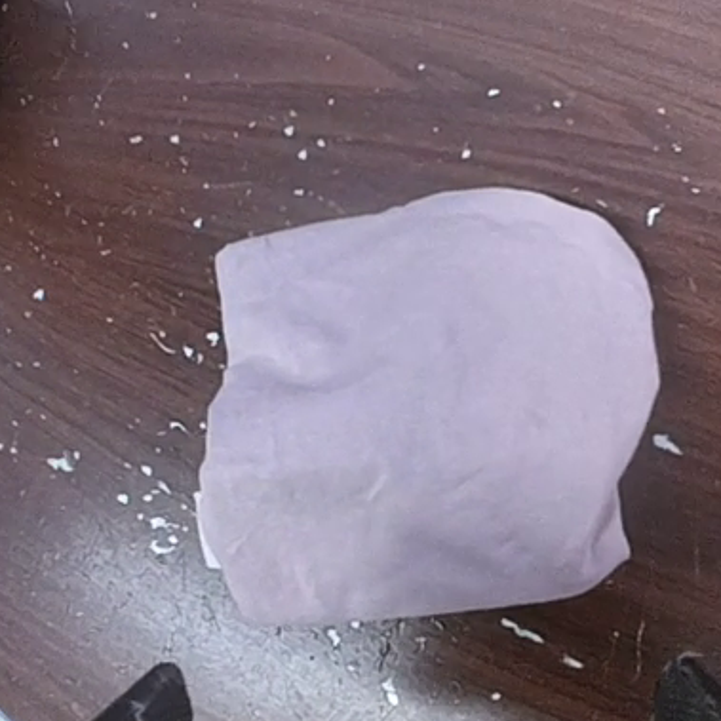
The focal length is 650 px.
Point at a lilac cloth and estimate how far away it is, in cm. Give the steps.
Position in the image: (430, 409)
Endpoints: (210, 422), (657, 385)
Size in pixels = sqrt((657 - 210)^2 + (422 - 385)^2) = 449 px
Real size: about 11.1 cm
Depth = focal length * real size / size in pixels = 650 * 11.1 / 449 = 16.1 cm
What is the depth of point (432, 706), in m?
0.163
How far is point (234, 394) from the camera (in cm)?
16.3
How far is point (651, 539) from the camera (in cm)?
16.3
